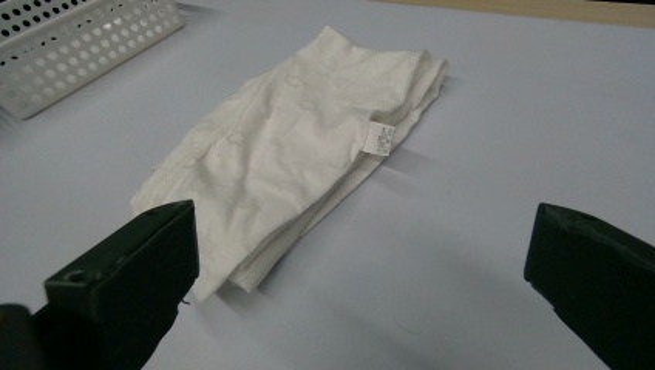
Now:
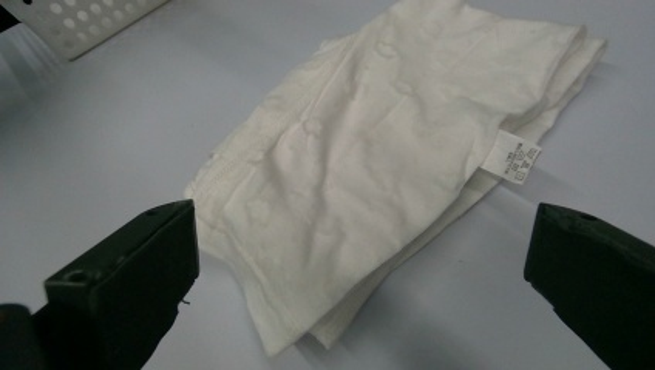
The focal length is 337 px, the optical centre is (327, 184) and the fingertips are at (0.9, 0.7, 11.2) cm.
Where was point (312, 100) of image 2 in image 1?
[236, 121]
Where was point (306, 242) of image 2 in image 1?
[228, 214]
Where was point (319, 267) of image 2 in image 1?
[237, 229]
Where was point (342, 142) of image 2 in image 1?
[260, 149]
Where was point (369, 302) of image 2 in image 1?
[285, 258]
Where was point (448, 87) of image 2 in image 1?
[341, 101]
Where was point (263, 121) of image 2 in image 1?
[196, 138]
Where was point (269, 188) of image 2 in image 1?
[199, 183]
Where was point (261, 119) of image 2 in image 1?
[194, 137]
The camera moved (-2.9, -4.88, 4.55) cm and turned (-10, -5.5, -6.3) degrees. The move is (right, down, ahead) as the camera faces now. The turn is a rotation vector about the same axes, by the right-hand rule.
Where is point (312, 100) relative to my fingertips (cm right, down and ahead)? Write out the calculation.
In image 1: (236, 121)
Lens distortion: small
Corrected for the turn = (236, 121) rotated by (10, 5.5, 6.3) degrees = (277, 51)
Parallax in y = 51 - 100 = -49 px
Pixels from centre = 51 - 184 = -133 px
Depth = (focal length · move down - pixels from centre · move ahead) / parallax = (337 · (-4.88) - (-133) · 4.55) / (-49) = (-1644.56 - (-605.15)) / (-49) = -1039.41 / (-49) = 21.2 cm
Right of the camera = (x - centre x) · depth / focal length = (312 - 327) · 21.2 / 337 = -0.9 cm
Down from the camera = (y - centre y) · depth / focal length = (100 - 184) · 21.2 / 337 = -5.3 cm
From the fingertips = (right, down, depth) - fingertips = (-0.9, -5.3, 21.2) - (0.9, 0.7, 11.2) = (-1.8, -6.0, 10.0) cm
Between the fingers? no
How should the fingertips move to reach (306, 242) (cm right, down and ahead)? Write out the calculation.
In image 1: (228, 214)
Lens distortion: small
Corrected for the turn = (228, 214) rotated by (10, 5.5, 6.3) degrees = (263, 146)
Parallax in y = 146 - 242 = -96 px
Pixels from centre = 146 - 184 = -38 px
Depth = (focal length · move down - pixels from centre · move ahead) / parallax = (337 · (-4.88) - (-38) · 4.55) / (-96) = (-1644.56 - (-172.9)) / (-96) = -1471.66 / (-96) = 15.3 cm
Right of the camera = (x - centre x) · depth / focal length = (306 - 327) · 15.3 / 337 = -1.0 cm
Down from the camera = (y - centre y) · depth / focal length = (242 - 184) · 15.3 / 337 = 2.6 cm
From the fingertips = (right, down, depth) - fingertips = (-1.0, 2.6, 15.3) - (0.9, 0.7, 11.2) = (-1.9, 1.9, 4.1) cm
Between the fingers? no
